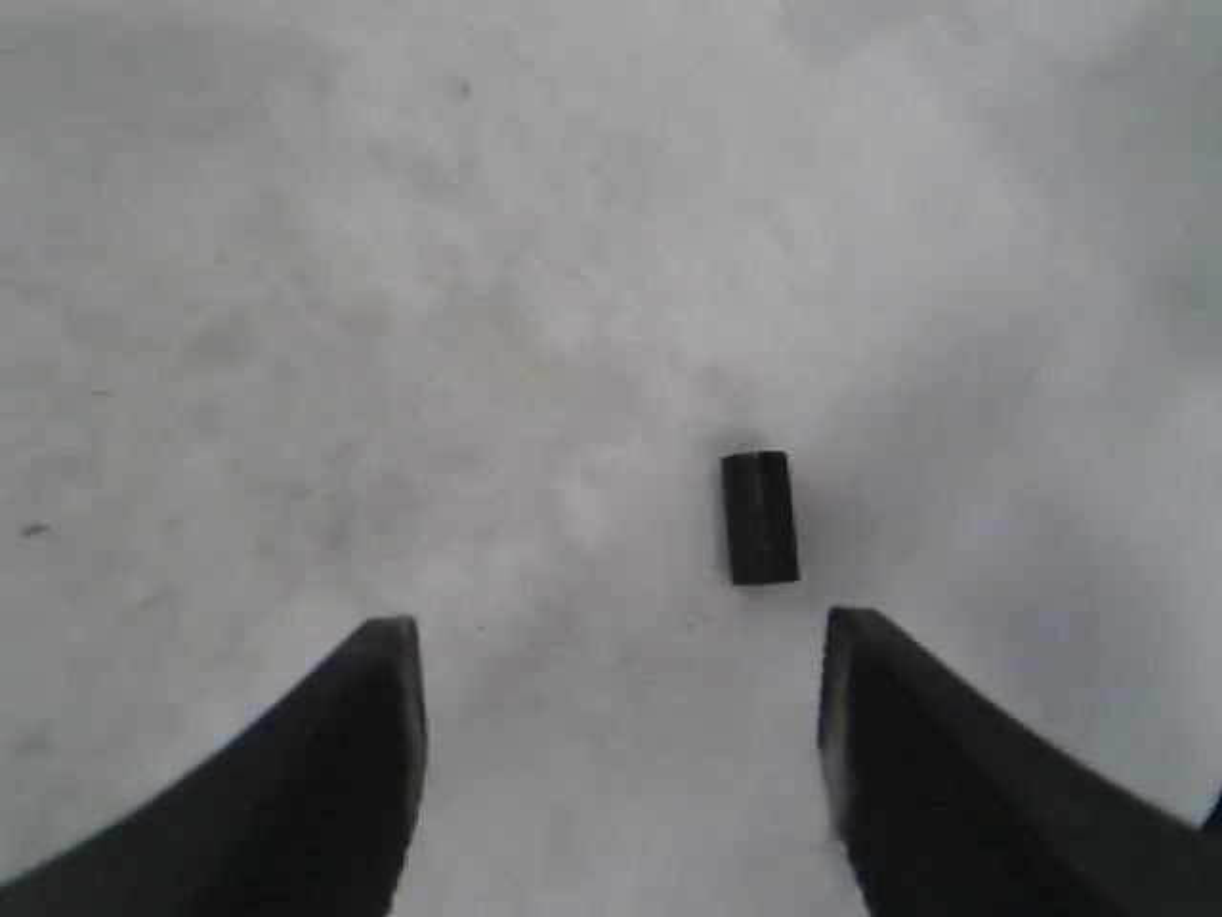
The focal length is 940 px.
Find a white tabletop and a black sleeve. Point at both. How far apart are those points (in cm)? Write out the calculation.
White tabletop: pixel (382, 287), depth: about 25.3 cm
Black sleeve: pixel (757, 518), depth: about 25.5 cm
Gap in the image plane: about 11.8 cm
Depth gap = 25.5 - 25.3 = 0.2 cm
Total distance = sqrt(gap in the image plane^2 + depth gap^2) = sqrt(11.8^2 + 0.2^2) = 11.8 cm
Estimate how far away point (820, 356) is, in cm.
28.7
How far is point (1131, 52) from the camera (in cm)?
35.1
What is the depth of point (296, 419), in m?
0.239
